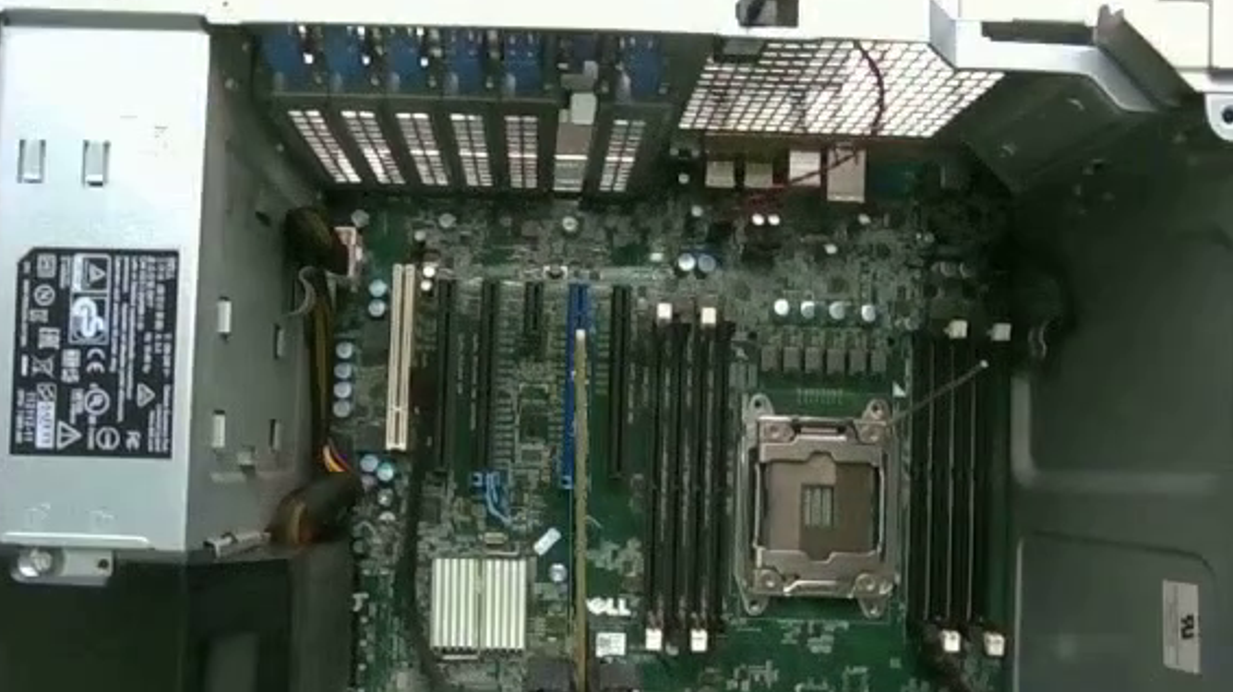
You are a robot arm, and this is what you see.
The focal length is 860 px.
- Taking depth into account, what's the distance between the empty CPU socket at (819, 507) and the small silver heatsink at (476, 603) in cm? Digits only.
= 16.6
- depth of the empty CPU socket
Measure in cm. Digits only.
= 40.3
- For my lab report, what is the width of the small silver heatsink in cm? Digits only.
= 4.4
